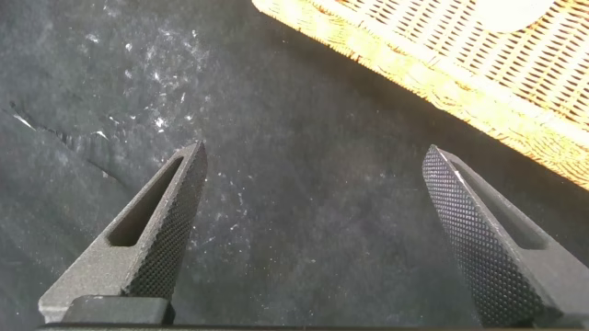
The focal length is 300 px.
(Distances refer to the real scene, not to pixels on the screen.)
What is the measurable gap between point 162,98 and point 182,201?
24.0 cm

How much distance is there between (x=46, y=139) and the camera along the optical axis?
1.058 feet

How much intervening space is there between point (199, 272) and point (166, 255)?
0.718ft

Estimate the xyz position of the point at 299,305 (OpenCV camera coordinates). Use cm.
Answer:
(0.7, 12.3, 26.8)

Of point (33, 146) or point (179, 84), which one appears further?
point (33, 146)

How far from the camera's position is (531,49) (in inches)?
9.67

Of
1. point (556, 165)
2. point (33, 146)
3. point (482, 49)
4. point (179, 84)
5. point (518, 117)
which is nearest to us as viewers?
point (518, 117)

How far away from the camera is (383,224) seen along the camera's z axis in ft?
0.86

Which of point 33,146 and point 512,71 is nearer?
point 512,71

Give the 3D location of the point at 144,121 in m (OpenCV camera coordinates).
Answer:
(-0.152, -0.048, 0.306)

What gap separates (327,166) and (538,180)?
0.17 metres

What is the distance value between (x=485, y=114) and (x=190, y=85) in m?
0.26

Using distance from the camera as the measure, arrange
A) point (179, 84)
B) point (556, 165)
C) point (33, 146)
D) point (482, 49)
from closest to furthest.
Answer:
point (556, 165) → point (482, 49) → point (179, 84) → point (33, 146)

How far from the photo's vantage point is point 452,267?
0.25 meters

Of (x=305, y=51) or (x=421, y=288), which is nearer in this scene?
(x=421, y=288)

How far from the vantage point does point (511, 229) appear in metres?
0.08

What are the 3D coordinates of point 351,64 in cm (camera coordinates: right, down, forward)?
(5.4, -9.6, 27.5)

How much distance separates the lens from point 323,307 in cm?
26.5

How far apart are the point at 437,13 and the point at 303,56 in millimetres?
124

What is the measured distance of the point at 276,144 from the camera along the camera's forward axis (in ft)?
0.93

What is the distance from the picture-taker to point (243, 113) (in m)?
0.29

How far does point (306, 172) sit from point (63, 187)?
261mm

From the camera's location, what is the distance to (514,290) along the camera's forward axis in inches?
2.79
